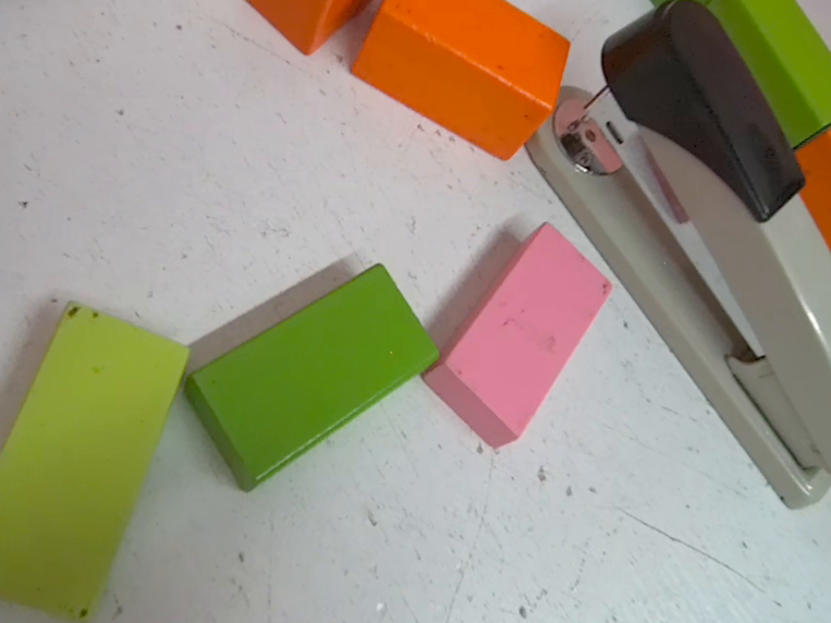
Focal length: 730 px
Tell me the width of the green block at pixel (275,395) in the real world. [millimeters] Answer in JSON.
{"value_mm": 28}
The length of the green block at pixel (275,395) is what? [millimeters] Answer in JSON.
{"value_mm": 60}
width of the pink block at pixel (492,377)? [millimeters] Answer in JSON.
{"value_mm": 29}
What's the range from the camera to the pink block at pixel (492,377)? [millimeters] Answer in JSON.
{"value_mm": 197}
